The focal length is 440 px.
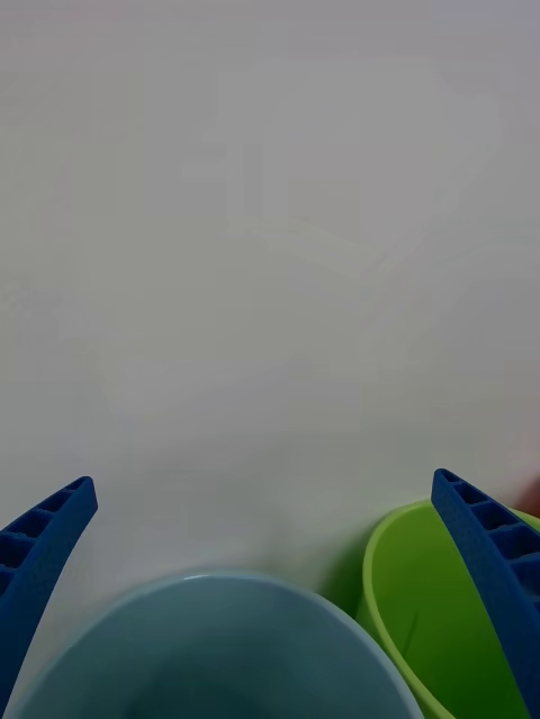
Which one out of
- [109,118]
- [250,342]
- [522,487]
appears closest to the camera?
[109,118]

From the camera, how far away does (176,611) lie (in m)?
0.224

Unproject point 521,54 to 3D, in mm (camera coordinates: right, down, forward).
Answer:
(113, -138, 197)

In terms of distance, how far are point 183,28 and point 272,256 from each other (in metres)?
0.082

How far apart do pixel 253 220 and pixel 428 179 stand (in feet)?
0.284

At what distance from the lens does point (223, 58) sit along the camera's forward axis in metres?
0.150

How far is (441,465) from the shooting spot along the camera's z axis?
0.293 metres

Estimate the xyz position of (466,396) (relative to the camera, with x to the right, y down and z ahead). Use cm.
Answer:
(12.3, 2.1, 27.3)

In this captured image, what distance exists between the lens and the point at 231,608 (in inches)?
9.13

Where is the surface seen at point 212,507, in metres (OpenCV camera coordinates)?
(-0.029, 0.074, 0.225)

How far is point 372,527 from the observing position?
283mm

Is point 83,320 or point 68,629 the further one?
point 68,629

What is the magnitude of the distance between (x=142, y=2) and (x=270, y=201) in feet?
0.241

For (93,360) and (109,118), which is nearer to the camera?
(109,118)

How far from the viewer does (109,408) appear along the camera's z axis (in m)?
0.181

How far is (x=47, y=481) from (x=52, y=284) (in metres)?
0.084

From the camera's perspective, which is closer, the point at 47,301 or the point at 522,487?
the point at 47,301

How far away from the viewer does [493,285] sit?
0.243m

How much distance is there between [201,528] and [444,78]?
238 mm

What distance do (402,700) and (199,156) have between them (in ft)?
0.760

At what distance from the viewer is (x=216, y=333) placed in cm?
18.7

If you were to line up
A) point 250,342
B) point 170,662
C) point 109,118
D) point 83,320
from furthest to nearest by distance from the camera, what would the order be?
point 170,662
point 250,342
point 83,320
point 109,118

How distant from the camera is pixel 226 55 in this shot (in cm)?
15.0
